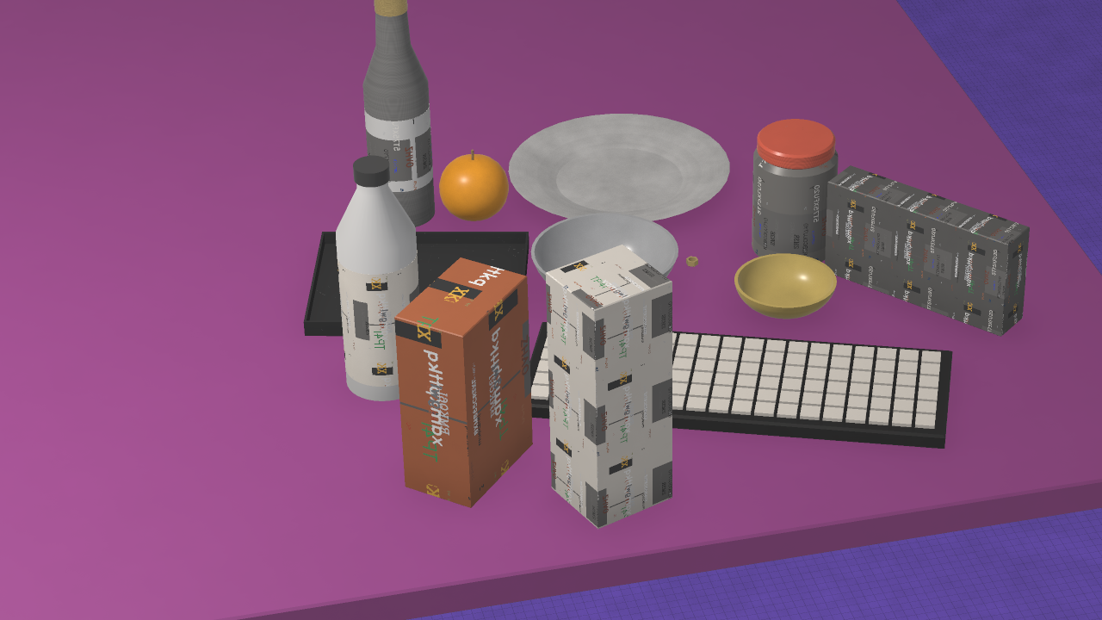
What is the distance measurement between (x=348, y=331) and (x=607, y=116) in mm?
504

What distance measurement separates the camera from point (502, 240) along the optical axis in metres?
2.600

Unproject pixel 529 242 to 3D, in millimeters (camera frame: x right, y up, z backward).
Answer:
(-20, 63, -2609)

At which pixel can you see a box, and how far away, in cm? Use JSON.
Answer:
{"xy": [464, 381], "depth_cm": 219.7}

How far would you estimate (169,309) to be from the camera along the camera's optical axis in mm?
2526

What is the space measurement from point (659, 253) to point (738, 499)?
0.348m

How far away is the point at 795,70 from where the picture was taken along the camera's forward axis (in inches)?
113.47

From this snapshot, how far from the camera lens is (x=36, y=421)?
238.2 centimetres

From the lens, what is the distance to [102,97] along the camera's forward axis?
286.6 centimetres

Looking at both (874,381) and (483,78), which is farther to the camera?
(483,78)

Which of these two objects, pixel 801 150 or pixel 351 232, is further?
pixel 801 150

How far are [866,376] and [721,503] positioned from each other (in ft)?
0.660

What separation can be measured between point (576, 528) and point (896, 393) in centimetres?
31.2

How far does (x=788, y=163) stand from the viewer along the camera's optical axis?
98.33 inches

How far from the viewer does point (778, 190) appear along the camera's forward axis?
251.3cm

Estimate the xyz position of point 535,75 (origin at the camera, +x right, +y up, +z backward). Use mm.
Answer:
(-16, 241, -2886)

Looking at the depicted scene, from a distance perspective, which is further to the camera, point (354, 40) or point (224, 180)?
point (354, 40)

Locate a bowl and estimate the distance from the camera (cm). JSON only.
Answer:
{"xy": [785, 285], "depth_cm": 252.7}

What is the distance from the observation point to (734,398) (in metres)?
2.358
